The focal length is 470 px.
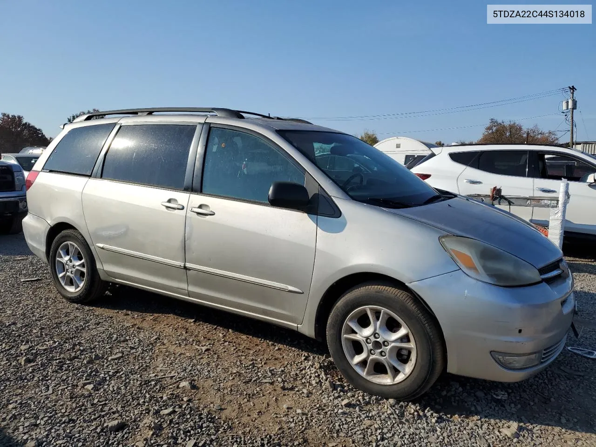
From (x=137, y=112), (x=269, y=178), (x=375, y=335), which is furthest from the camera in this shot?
(x=137, y=112)

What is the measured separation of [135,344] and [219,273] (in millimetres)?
921

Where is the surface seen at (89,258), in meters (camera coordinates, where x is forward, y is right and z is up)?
(4.50, -1.99, -0.33)

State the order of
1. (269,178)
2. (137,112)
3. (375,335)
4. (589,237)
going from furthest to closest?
(589,237) > (137,112) > (269,178) > (375,335)

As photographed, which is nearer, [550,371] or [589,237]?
[550,371]

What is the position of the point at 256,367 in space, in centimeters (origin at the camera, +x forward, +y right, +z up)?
(343, -30, -104)

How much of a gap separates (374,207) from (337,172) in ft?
1.64

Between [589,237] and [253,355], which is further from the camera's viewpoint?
[589,237]

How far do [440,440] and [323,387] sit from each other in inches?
32.5

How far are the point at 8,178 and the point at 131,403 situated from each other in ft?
25.4

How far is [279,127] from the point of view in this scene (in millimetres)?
3773

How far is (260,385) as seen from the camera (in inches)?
125

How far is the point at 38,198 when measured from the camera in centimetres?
489

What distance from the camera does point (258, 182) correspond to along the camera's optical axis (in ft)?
11.6

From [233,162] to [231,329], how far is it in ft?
4.81

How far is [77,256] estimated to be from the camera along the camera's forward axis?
4652 millimetres

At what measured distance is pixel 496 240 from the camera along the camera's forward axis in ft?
9.73

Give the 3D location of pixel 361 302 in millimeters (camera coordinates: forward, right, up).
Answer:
(2986, 400, -503)

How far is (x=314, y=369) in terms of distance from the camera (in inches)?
134

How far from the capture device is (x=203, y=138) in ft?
12.8

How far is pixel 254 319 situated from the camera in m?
4.05

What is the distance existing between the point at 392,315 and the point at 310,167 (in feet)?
3.88

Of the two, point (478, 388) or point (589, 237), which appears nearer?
point (478, 388)
